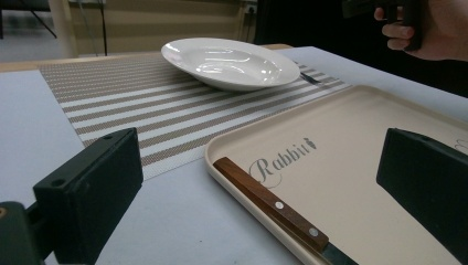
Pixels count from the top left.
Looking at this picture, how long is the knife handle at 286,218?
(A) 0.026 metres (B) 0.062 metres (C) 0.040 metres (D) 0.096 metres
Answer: (D)
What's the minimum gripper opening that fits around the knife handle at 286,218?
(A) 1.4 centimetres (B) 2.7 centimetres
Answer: (A)
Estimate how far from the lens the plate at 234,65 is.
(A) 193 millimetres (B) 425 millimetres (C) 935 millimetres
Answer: (B)
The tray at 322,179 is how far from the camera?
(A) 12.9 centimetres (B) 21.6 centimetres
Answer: (B)
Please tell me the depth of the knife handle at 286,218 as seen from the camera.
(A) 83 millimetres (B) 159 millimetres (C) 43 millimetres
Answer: (B)
